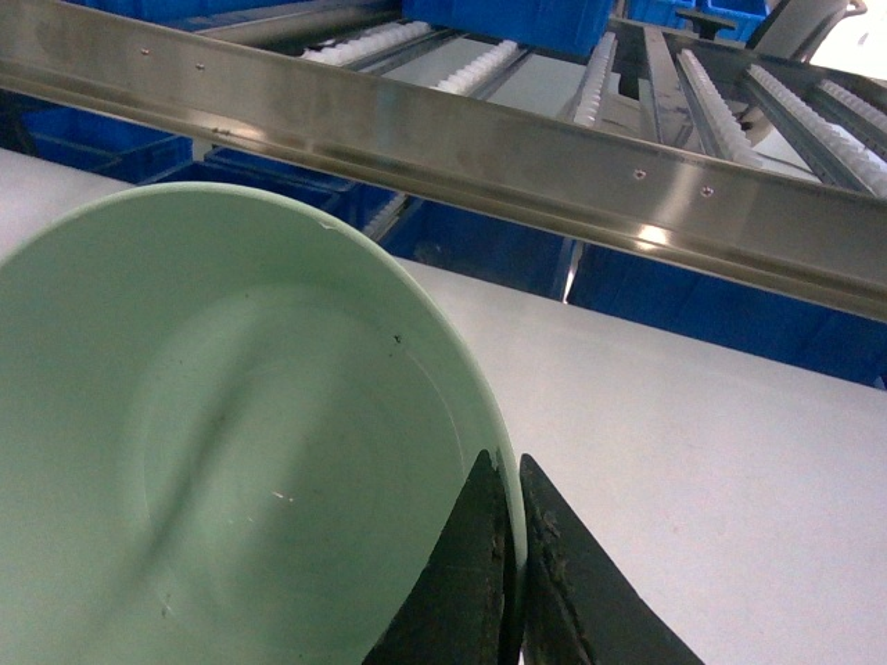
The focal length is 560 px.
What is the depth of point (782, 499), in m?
0.451
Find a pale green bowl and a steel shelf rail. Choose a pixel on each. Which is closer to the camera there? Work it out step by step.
Pale green bowl: pixel (247, 419), depth ≈ 13.8 cm
Steel shelf rail: pixel (808, 241), depth ≈ 47.3 cm
Comparison: 13.8 < 47.3
Answer: pale green bowl
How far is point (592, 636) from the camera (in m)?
0.062
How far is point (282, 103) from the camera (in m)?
0.520
